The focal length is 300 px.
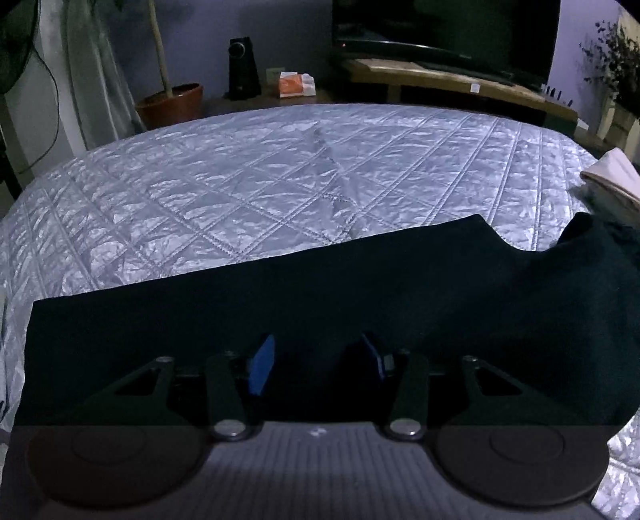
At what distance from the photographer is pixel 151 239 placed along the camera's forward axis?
23.1 centimetres

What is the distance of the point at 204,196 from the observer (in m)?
0.270

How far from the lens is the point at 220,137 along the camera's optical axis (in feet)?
1.214

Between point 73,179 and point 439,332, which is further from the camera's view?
point 73,179

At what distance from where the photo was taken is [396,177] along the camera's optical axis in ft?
0.936

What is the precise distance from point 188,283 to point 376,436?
0.171 metres

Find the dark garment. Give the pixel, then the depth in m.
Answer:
(320, 288), 0.182 m

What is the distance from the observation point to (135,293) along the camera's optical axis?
187 millimetres

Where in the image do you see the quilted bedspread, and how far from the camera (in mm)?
[240,180], 286 mm

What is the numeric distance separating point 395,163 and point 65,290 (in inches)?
13.79

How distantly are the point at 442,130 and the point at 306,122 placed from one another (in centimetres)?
20.4

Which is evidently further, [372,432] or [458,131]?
[458,131]

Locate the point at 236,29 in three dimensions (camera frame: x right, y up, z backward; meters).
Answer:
(-0.324, 0.985, -0.875)

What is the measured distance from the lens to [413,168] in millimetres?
299

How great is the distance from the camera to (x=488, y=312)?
157 mm

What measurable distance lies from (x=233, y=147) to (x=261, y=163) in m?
0.067

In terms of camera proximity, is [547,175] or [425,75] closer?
[547,175]

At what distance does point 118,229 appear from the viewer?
245 mm

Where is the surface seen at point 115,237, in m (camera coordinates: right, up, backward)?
(-0.190, 0.036, -0.236)
